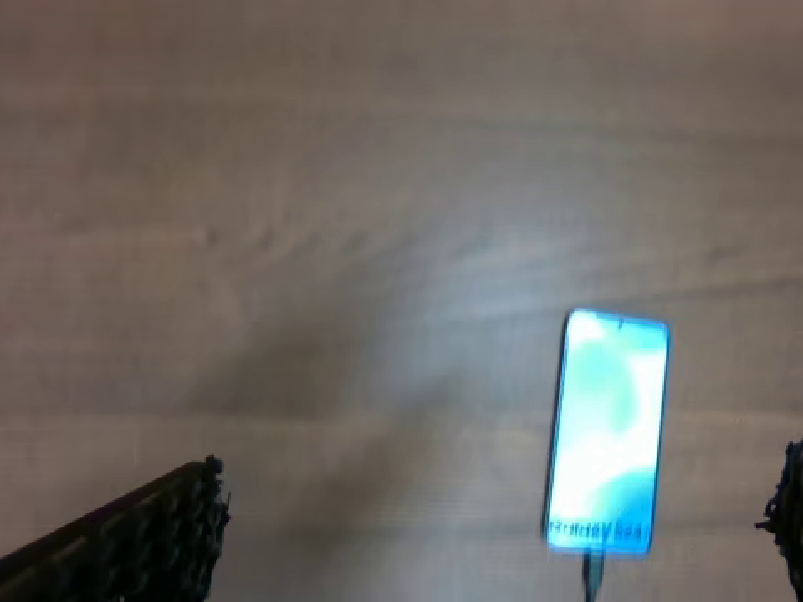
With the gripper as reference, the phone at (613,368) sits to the right.
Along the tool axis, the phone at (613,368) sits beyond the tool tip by 24.7 centimetres.
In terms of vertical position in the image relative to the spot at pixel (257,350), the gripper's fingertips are further down.
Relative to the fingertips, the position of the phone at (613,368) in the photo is higher.
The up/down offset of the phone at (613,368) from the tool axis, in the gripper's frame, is 13.5 centimetres down.
